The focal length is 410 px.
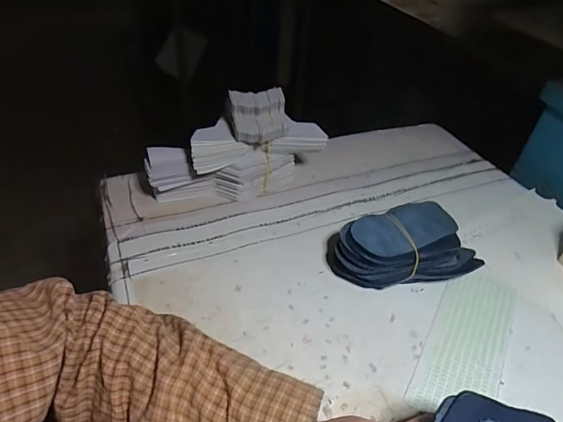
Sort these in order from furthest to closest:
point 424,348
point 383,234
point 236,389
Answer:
point 383,234
point 424,348
point 236,389

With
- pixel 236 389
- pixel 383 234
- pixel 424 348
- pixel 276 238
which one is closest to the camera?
pixel 236 389

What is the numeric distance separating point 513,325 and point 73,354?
0.433 metres

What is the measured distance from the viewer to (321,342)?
41.1 cm

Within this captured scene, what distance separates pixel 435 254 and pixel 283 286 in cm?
17.2

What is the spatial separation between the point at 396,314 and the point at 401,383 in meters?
0.078

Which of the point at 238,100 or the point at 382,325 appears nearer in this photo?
the point at 382,325

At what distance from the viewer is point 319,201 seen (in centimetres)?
57.8

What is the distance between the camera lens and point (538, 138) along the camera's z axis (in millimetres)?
659

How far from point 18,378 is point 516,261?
1.762 ft

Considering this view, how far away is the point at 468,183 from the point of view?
0.643 meters

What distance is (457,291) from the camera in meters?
0.472

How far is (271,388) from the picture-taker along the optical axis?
0.311 meters

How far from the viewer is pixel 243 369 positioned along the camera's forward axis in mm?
325

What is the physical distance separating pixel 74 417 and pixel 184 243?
8.40 inches

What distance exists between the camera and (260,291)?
456 mm

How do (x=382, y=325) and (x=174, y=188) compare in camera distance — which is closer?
(x=382, y=325)

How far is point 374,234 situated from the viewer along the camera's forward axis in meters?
0.452

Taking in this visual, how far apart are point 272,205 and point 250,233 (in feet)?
0.222

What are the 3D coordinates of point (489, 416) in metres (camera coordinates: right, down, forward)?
(0.139, 0.138, 0.273)

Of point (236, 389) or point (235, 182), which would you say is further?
point (235, 182)

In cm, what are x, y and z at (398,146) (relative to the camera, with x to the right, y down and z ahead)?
(20.2, -11.1, 70.5)

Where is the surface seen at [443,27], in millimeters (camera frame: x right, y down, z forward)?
(511, -582, 1290)
